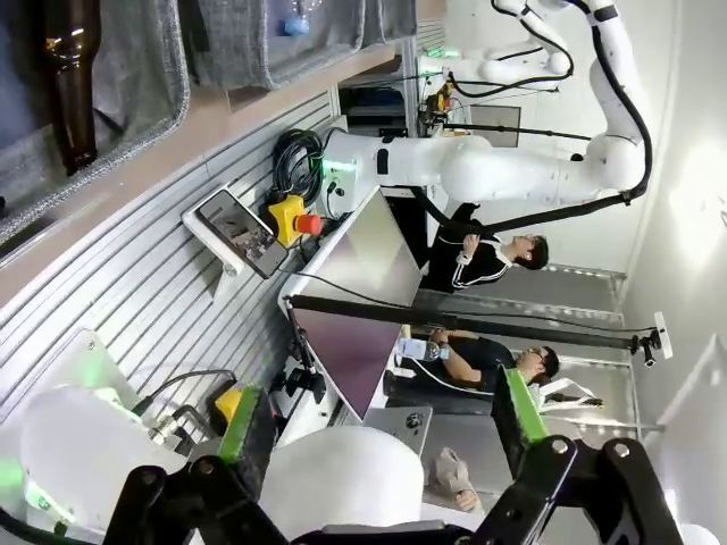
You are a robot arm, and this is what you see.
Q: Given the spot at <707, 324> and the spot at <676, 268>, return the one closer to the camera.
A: the spot at <707, 324>
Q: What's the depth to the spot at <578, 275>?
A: 3.72 m
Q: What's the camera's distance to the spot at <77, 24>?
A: 0.17 m
